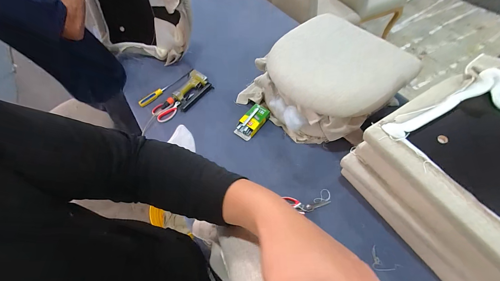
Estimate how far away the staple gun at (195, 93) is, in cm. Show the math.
Endpoints: (176, 101), (205, 75)
True size ≈ 17.2 cm
Size in pixels = sqrt((205 - 176)^2 + (101 - 75)^2) = 39 px
Focal length ≈ 210 px
Depth = focal length * true size / size in pixels = 210 * 17.2 / 39 = 92.6 cm
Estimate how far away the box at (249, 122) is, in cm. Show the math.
Endpoints: (263, 107), (238, 136)
True size ≈ 15.5 cm
Size in pixels = sqrt((263 - 238)^2 + (136 - 107)^2) = 38 px
Depth = focal length * true size / size in pixels = 210 * 15.5 / 38 = 85.7 cm
